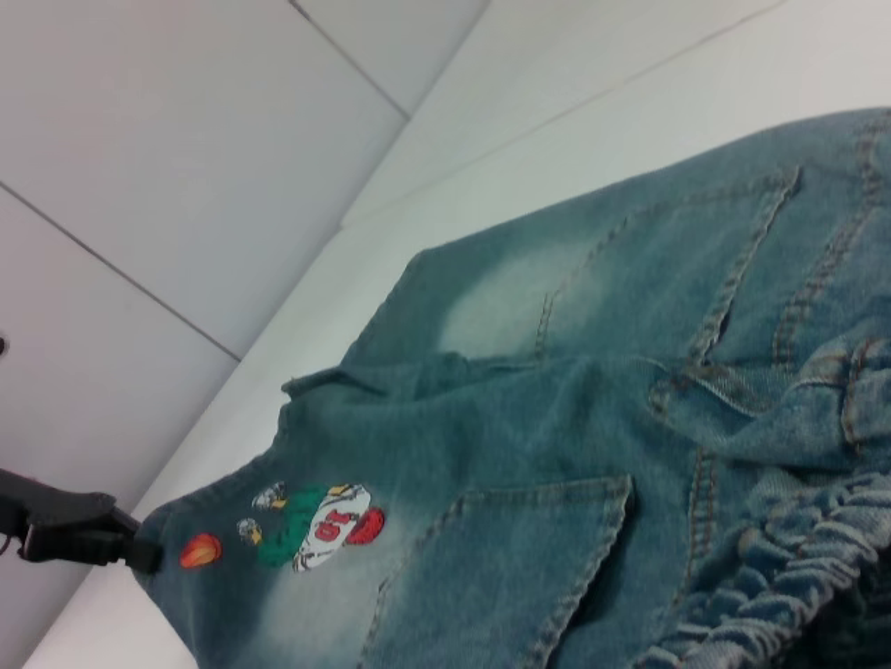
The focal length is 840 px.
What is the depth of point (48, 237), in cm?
84.4
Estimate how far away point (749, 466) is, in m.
0.27
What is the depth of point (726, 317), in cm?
33.5
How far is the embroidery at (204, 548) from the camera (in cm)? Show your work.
True span ≈ 2.5 cm
Edges: (180, 561), (219, 541)
Apparent span = √((219 - 180)² + (561 - 541)²) = 44 px
Distance from the camera = focal length · true span / apparent span = 840 · 2.5 / 44 = 47.7 cm
